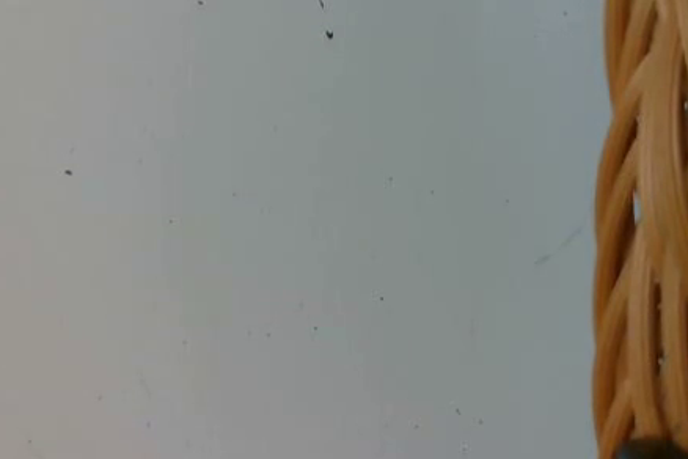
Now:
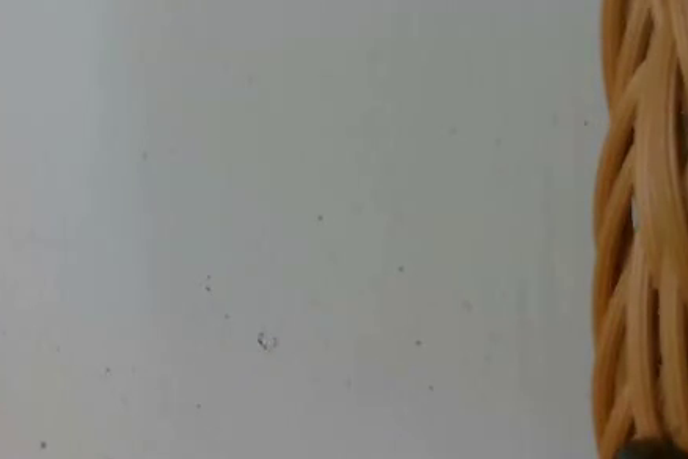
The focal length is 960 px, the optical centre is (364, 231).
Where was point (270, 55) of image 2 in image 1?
[70, 301]
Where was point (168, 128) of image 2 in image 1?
[6, 346]
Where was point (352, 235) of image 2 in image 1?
[114, 402]
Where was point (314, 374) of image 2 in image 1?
out of view
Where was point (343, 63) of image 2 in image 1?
[114, 303]
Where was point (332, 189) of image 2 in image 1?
[103, 376]
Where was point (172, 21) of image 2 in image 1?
[11, 285]
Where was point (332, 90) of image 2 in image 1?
[106, 319]
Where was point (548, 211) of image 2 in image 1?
[234, 386]
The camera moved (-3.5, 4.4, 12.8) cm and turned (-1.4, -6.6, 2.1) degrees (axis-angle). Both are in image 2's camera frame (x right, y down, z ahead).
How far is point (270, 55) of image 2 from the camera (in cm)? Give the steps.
Match in image 1: (70, 301)
Lens distortion: small
With the camera's turn undone = (70, 301) rotated by (1.4, 6.6, -2.1) degrees = (190, 284)
Disparity in y = 284 - 55 = 229 px
Pixels from centre = 284 - 231 = 53 px
Depth = (focal length · move down - pixels from centre · move ahead) / disparity = (960 · 4.4 - 53 · 12.8) / 229 = (4224 - 678.4) / 229 = 3545.6 / 229 = 15.5 cm
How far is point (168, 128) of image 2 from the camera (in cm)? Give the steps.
Match in image 1: (6, 346)
Lens distortion: small
With the camera's turn undone = (6, 346) rotated by (1.4, 6.6, -2.1) degrees = (132, 329)
Disparity in y = 329 - 128 = 201 px
Pixels from centre = 329 - 231 = 98 px
Depth = (focal length · move down - pixels from centre · move ahead) / disparity = (960 · 4.4 - 98 · 12.8) / 201 = (4224 - 1254.4) / 201 = 2969.6 / 201 = 14.8 cm
